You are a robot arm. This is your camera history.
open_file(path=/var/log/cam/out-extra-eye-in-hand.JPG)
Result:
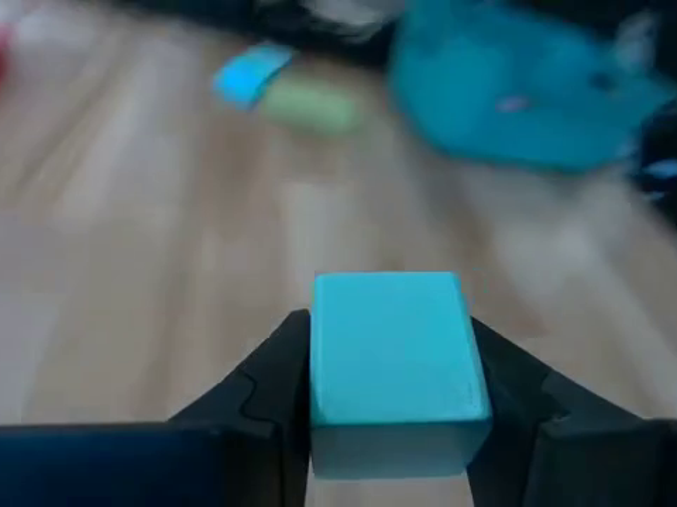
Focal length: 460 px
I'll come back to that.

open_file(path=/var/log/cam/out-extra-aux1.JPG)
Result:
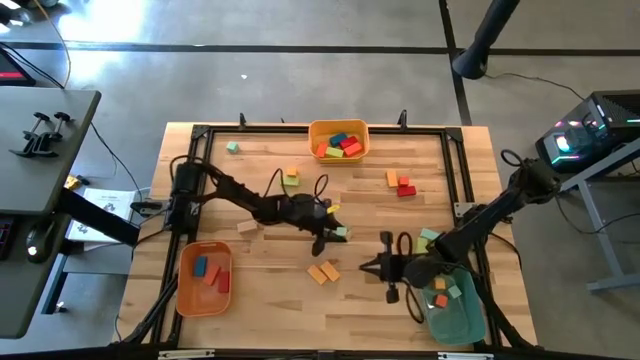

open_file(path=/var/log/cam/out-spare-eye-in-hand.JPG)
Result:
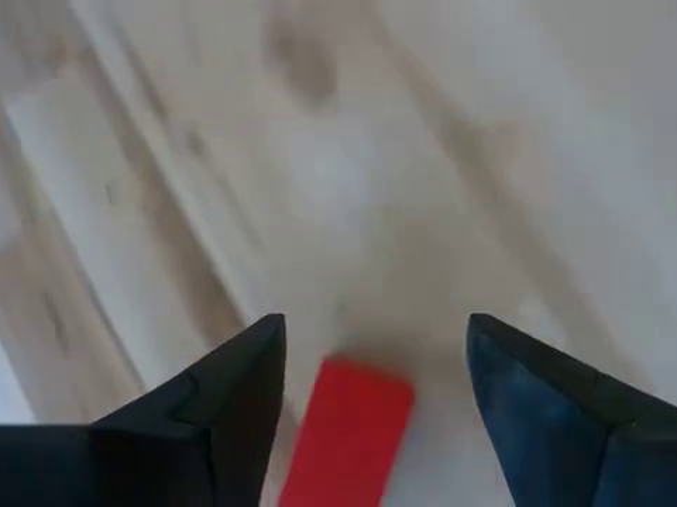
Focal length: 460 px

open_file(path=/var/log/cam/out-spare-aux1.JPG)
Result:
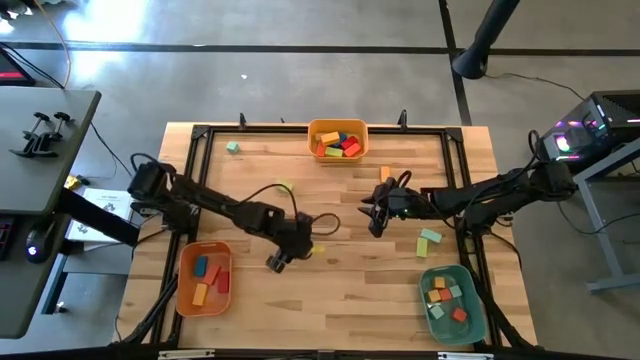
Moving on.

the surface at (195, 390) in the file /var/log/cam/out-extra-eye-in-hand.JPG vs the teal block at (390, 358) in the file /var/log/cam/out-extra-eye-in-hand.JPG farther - The surface at (195, 390) in the file /var/log/cam/out-extra-eye-in-hand.JPG.
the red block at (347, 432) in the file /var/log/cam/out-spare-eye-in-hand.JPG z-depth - 14.6 cm.
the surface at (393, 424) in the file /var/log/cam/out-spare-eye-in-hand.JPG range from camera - 14.5 cm.
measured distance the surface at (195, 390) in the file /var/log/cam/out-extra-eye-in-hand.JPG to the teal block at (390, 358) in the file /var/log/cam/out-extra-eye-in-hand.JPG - 9.9 cm.
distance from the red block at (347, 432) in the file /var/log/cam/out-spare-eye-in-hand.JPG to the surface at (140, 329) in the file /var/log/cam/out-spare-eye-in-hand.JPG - 8.4 cm.
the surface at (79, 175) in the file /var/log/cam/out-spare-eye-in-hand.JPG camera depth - 17.5 cm.
